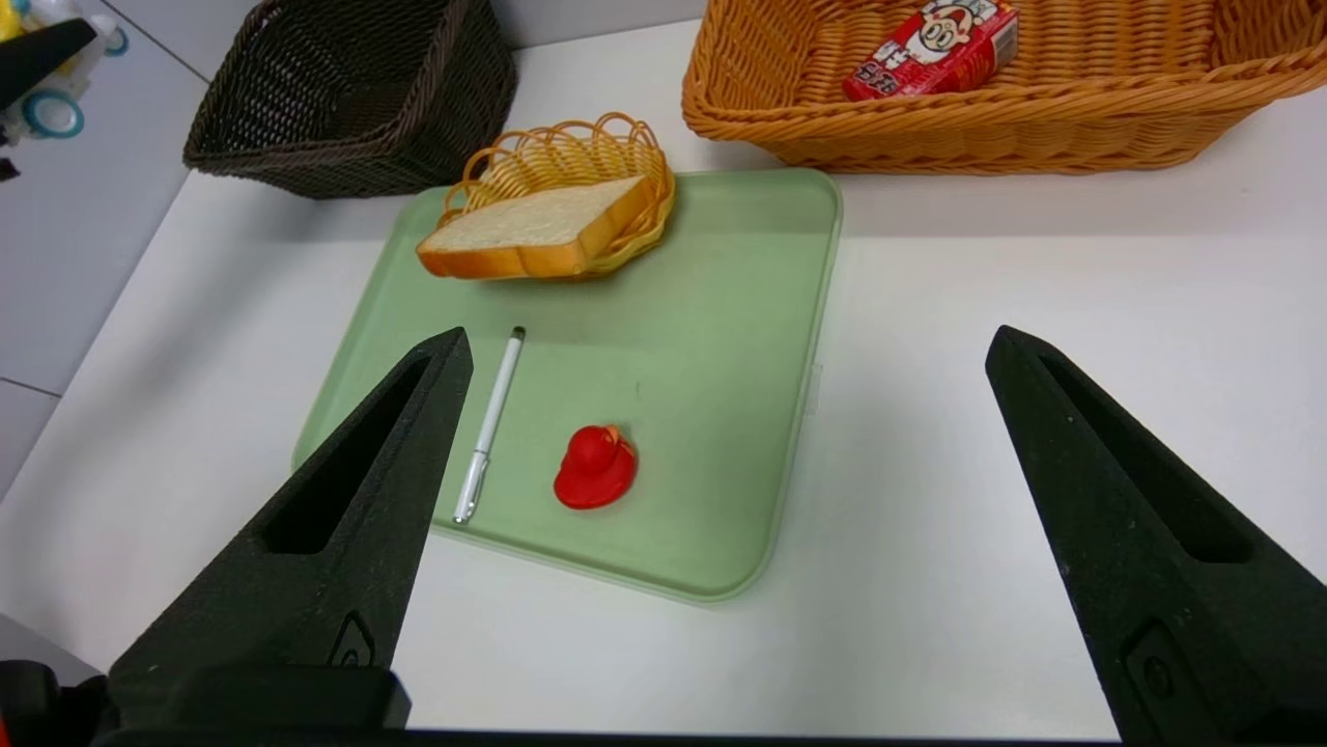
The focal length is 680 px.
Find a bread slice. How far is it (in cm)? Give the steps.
Pixel: (536, 234)
Edges: (418, 253), (631, 221)
Span in the image = sqrt((631 - 418)**2 + (253 - 221)**2) = 215 px
Actual span ~ 13.3 cm
Depth = focal length * actual span / span in the image = 680 * 13.3 / 215 = 42.1 cm
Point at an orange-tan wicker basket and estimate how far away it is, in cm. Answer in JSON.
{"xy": [1131, 120], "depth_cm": 29.5}
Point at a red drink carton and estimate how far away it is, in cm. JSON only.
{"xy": [947, 50], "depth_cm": 37.1}
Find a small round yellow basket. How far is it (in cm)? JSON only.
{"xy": [573, 154], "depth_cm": 46.7}
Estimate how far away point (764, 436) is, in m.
0.371
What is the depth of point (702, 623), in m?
0.345
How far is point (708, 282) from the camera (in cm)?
42.7
